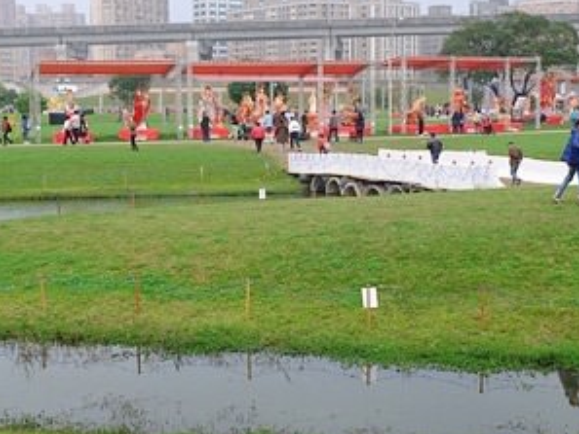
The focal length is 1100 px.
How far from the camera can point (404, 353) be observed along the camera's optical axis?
803 inches

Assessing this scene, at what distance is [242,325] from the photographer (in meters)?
22.2

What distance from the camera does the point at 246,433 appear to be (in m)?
16.0

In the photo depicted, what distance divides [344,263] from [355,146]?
31.8 metres

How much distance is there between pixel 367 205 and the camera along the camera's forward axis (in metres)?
32.3

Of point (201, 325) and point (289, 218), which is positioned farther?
point (289, 218)

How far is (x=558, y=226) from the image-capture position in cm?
2672

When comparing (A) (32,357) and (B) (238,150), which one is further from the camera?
(B) (238,150)

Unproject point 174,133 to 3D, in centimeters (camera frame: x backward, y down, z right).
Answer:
(-7357, -558, -768)

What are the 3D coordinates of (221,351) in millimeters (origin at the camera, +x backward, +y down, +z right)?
(-21329, 2610, -1325)

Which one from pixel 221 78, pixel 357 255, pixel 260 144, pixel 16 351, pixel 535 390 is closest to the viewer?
pixel 535 390

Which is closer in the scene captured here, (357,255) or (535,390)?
(535,390)

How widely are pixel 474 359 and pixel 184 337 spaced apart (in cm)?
575

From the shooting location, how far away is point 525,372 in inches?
771

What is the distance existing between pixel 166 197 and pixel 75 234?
15.4m

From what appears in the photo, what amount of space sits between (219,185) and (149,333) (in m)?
25.9

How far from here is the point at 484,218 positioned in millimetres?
28254

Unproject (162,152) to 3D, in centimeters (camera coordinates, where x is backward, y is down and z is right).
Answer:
(-5588, -326, -643)

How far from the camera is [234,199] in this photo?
44.8 metres

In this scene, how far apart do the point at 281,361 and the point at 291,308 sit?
107 inches

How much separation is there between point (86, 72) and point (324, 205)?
35.3 metres

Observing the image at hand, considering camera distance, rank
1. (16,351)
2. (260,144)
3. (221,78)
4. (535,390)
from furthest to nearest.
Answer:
(221,78)
(260,144)
(16,351)
(535,390)

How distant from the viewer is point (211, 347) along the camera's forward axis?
21.5m
